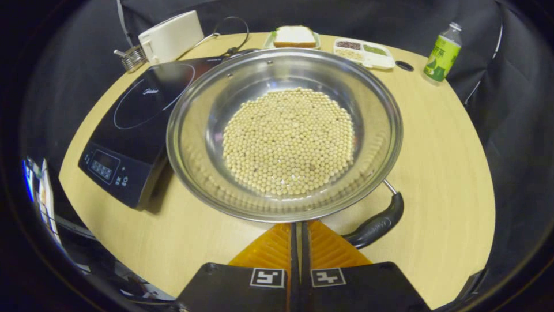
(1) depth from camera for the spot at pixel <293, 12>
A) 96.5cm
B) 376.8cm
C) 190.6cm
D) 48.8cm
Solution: D) 48.8cm
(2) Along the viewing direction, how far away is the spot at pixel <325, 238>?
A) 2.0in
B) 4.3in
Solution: B) 4.3in
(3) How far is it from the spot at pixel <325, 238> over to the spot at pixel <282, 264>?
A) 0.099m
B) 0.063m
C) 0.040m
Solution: C) 0.040m
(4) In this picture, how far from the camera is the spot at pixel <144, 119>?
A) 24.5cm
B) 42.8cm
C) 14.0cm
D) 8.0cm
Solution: A) 24.5cm
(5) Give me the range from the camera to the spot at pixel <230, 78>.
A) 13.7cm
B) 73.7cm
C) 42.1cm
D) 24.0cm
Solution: D) 24.0cm
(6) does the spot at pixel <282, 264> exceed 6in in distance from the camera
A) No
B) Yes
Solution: A) No
